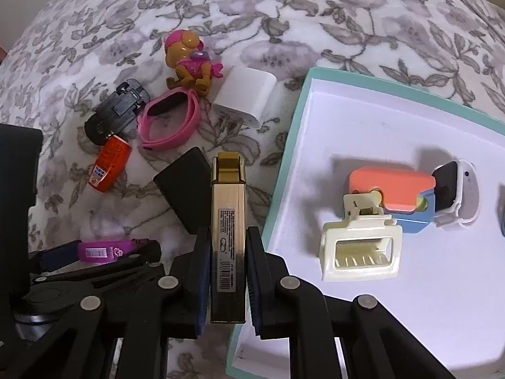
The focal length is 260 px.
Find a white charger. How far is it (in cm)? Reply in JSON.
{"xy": [247, 101], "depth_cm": 19.3}
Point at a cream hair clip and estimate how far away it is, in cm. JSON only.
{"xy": [358, 248], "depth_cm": 13.4}
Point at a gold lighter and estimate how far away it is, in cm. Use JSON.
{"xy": [228, 227], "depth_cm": 11.0}
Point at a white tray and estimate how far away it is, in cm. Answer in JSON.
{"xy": [286, 156], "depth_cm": 17.0}
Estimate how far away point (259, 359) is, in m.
0.148
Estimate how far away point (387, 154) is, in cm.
17.2
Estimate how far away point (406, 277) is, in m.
0.139
